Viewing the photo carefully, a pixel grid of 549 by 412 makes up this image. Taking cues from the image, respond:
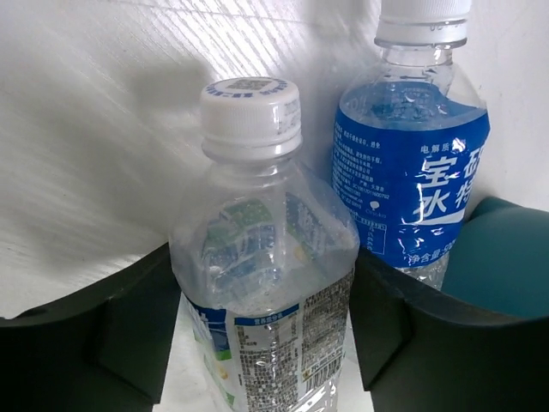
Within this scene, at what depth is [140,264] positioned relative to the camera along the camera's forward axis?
11.1cm

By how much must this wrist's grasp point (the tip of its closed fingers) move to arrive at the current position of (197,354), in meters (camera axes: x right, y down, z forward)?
(-0.041, 0.068, 0.046)

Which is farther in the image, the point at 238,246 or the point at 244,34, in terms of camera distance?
the point at 244,34

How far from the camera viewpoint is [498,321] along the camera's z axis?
6.1cm

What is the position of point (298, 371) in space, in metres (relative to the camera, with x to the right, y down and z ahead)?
(0.008, 0.061, 0.127)

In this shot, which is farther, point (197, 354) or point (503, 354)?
point (197, 354)

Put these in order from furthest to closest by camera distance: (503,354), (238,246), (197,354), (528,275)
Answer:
(528,275)
(197,354)
(238,246)
(503,354)

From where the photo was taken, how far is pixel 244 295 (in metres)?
0.099

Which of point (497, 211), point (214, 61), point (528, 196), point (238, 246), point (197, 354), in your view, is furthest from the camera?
point (528, 196)

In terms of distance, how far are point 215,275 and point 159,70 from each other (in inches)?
2.81

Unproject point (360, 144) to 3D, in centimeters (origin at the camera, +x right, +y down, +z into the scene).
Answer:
(3.2, -2.5, 12.8)

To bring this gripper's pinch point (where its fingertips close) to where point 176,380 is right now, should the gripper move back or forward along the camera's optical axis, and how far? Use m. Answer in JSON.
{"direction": "forward", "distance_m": 0.048}

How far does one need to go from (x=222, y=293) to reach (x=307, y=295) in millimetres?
27

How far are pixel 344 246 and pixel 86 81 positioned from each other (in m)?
0.099

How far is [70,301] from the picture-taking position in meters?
0.083

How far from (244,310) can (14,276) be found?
0.089 metres

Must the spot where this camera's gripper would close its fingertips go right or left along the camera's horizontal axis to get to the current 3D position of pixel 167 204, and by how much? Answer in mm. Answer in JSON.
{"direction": "left", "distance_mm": 39}

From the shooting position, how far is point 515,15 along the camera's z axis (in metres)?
0.200

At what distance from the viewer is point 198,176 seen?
5.50 inches

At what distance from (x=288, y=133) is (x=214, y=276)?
1.86 inches

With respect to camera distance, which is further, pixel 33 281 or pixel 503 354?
pixel 33 281

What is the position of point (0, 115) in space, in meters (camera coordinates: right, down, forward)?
(-0.081, -0.028, 0.097)

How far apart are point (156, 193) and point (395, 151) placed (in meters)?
0.093

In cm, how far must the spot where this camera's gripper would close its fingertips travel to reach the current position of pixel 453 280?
16.8

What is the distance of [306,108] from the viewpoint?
151 millimetres

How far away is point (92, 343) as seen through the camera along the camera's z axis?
0.074 m

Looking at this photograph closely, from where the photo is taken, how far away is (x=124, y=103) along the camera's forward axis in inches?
4.42
